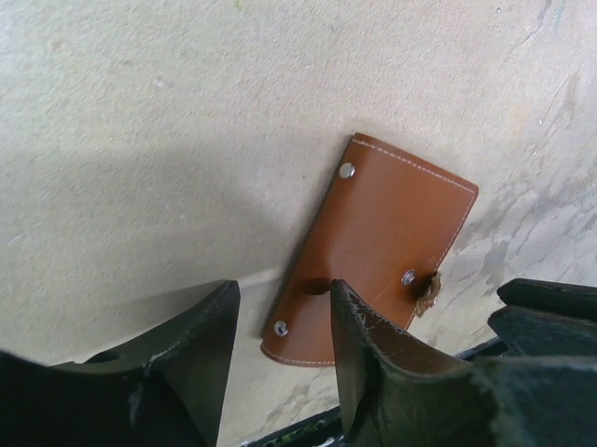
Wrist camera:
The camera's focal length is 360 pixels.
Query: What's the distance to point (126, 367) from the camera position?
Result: 6.2cm
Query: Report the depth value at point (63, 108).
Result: 9.9cm
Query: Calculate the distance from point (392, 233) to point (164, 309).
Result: 9.8cm
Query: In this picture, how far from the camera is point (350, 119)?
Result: 14.7cm
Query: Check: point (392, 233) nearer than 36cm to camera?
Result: Yes
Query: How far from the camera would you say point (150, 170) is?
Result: 11.7cm
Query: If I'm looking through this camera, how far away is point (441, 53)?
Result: 15.6cm
